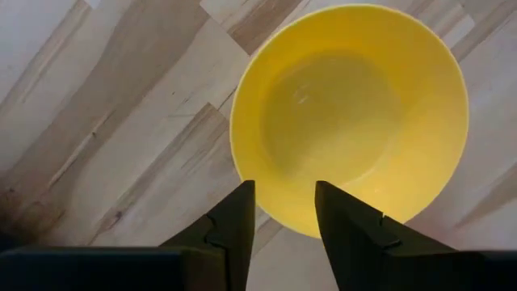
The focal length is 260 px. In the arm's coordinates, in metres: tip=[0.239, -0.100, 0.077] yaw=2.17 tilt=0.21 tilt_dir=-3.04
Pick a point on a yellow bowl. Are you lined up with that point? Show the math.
Yellow bowl: pixel (349, 113)
Spot straight below the gripper: (266, 161)
Gap right in the image ≈ 0.057 m
Gap up in the image ≈ 0.031 m
Image right, in the arm's axes = (cos(yaw), sin(yaw)) = (cos(2.17), sin(2.17)) = (-0.564, 0.826)
Image up, in the arm's axes = (-sin(yaw), cos(yaw)) = (-0.826, -0.564)
Move = gap right × image right + gap up × image up = 0.057 × (-0.564, 0.826) + 0.031 × (-0.826, -0.564) = (-0.058, 0.030) m
New position = tip + move = (0.239, -0.100) + (-0.058, 0.030) = (0.181, -0.070) m
Length of the move = √((-0.058)² + 0.030²) = 0.065 m
Lined up (within 0.02 m)? 0.065 ≥ 0.02, so no
